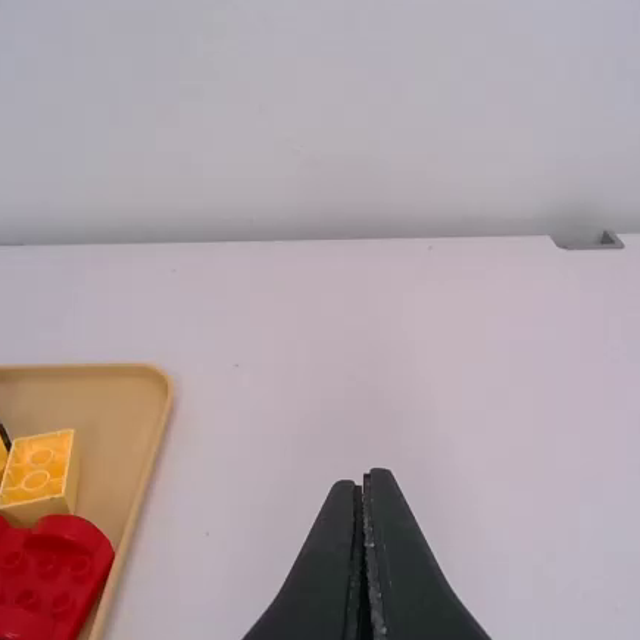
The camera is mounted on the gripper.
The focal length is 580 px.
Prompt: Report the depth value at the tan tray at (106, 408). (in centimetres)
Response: 36.7 cm

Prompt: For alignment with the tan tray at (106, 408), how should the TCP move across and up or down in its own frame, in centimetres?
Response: left 16.1 cm; down 15.2 cm

